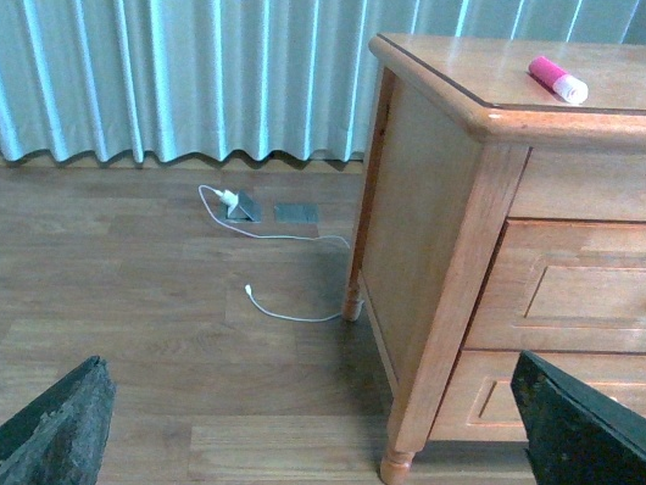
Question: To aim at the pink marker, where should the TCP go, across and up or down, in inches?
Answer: 9.3 inches to the right, 0.5 inches up

